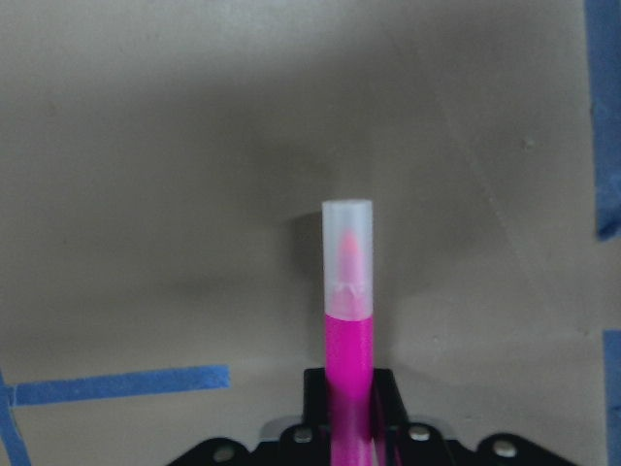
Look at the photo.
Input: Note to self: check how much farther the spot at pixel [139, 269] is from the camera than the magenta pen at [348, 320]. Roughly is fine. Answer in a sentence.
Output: The spot at pixel [139, 269] is farther from the camera than the magenta pen at [348, 320] by 3 cm.
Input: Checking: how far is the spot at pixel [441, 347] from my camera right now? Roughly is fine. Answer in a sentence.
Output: Along the camera's viewing axis, the spot at pixel [441, 347] is 16 cm out.
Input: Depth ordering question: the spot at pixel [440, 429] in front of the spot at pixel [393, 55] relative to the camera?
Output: no
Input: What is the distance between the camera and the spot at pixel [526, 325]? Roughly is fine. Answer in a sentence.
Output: Along the camera's viewing axis, the spot at pixel [526, 325] is 16 cm out.
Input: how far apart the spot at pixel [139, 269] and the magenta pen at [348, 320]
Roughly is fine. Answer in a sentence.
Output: Between the spot at pixel [139, 269] and the magenta pen at [348, 320], the distance is 8 cm.
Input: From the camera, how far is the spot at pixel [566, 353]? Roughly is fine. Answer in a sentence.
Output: From the viewpoint of this photo, the spot at pixel [566, 353] is 16 cm away.
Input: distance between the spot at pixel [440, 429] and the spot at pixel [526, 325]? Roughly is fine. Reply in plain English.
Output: Straight-line distance, the spot at pixel [440, 429] to the spot at pixel [526, 325]: 5 cm.
